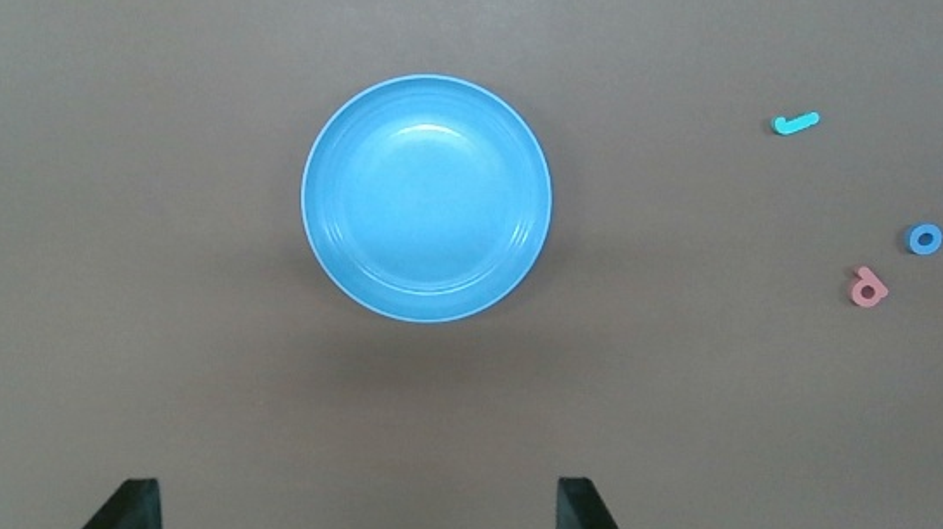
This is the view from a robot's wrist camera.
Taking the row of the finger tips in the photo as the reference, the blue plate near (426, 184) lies above it.
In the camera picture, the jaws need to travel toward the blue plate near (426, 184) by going up.
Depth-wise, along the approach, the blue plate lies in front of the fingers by 390 millimetres.
